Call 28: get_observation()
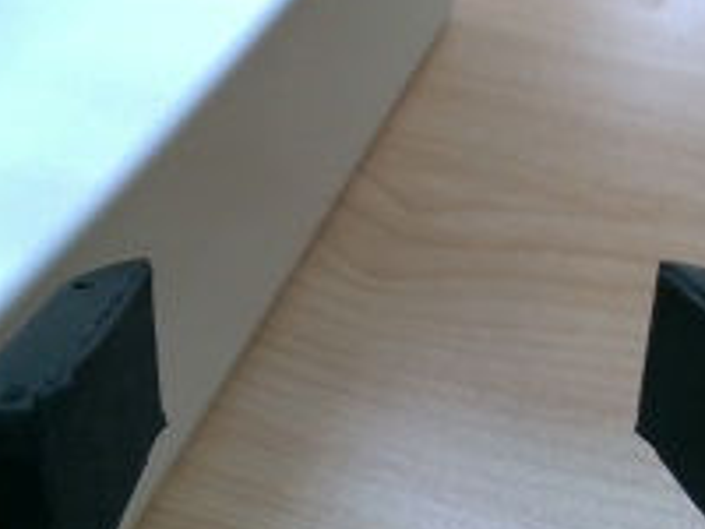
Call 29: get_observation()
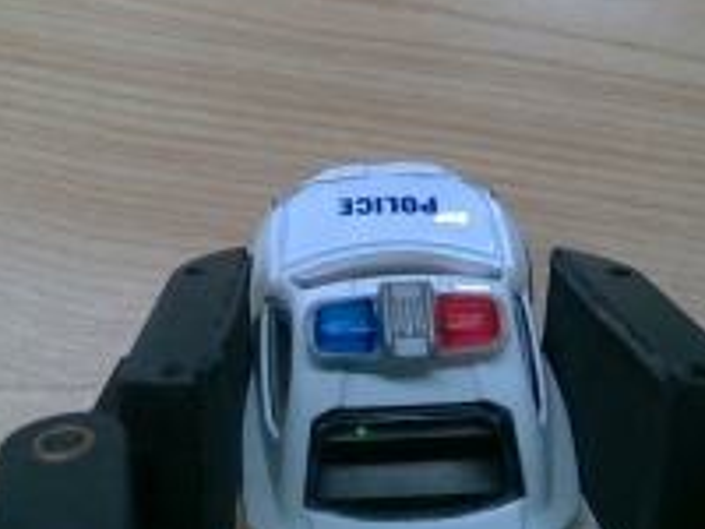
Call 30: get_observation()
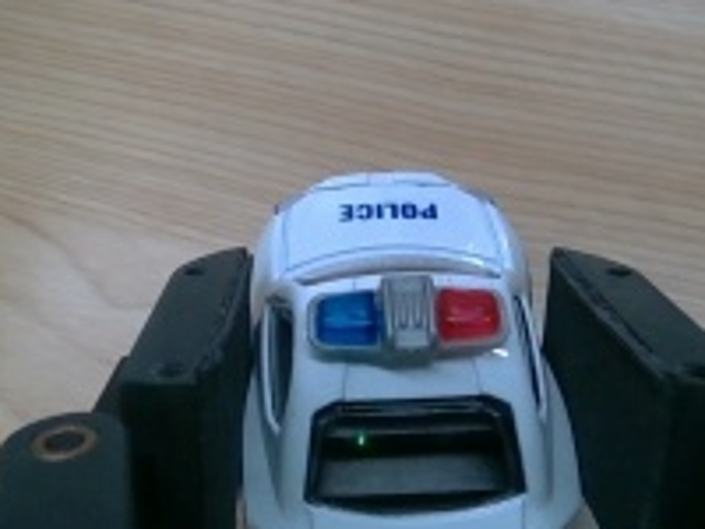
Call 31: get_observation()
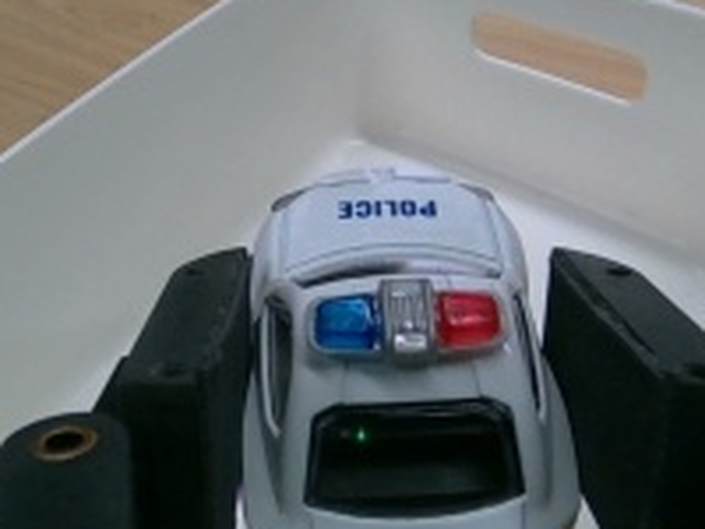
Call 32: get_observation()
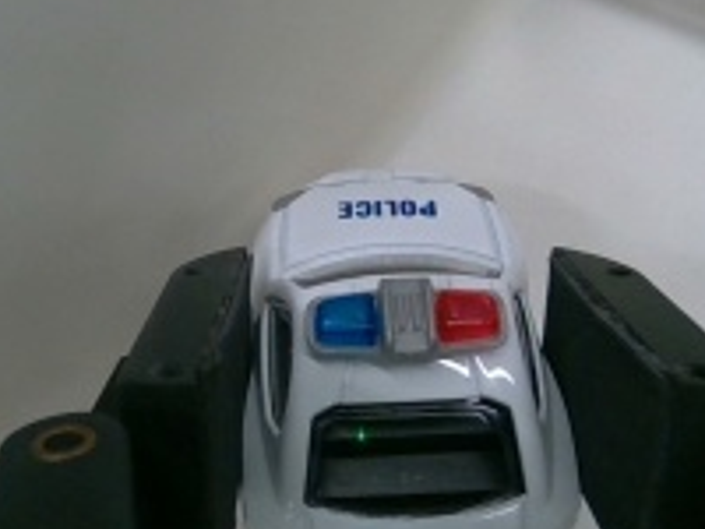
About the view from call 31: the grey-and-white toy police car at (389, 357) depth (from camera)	7.8 cm
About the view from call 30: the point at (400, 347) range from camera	7.6 cm
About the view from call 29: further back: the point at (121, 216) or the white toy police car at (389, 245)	The point at (121, 216)
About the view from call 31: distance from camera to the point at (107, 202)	26.9 cm
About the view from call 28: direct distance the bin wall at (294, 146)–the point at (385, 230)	4.6 cm
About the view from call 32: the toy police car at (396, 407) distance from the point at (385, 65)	8.6 cm
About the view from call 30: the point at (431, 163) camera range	14.3 cm
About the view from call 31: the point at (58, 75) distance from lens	42.7 cm
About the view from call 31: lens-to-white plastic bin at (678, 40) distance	25.2 cm
